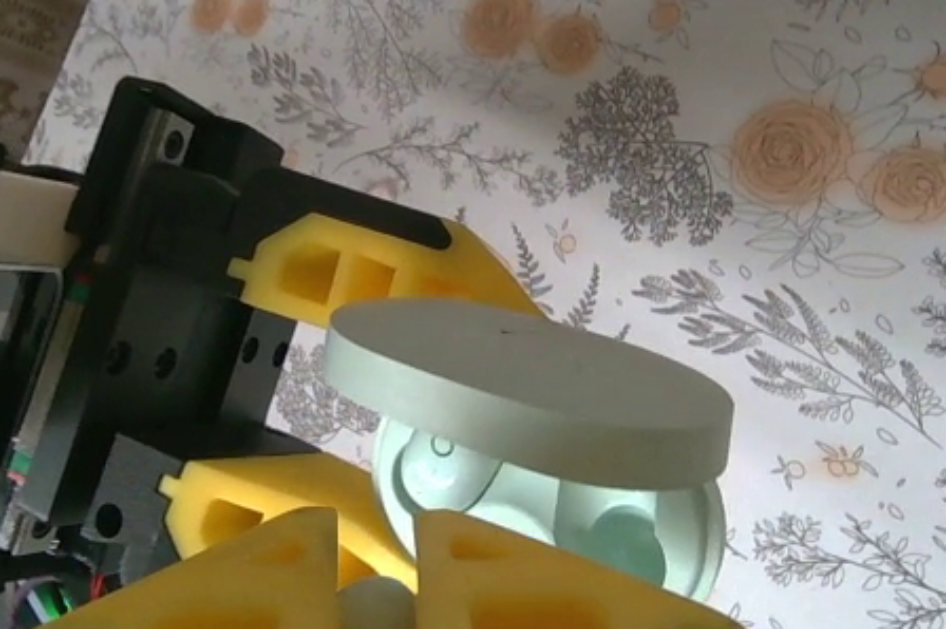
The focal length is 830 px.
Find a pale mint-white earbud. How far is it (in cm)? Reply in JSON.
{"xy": [446, 475], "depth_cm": 13.6}
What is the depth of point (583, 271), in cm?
34.4
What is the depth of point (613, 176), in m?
0.343
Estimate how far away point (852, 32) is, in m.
0.297
